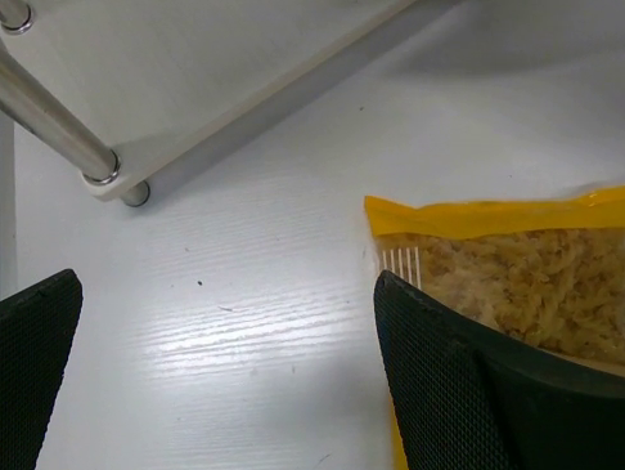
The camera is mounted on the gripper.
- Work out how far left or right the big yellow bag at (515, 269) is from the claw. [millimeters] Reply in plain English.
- Centering the tool tip on the big yellow bag at (515, 269) calls for a sideways translation of 185 millimetres right.
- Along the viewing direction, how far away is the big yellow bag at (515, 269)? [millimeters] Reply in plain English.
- The z-distance from the camera to the big yellow bag at (515, 269) is 334 millimetres.
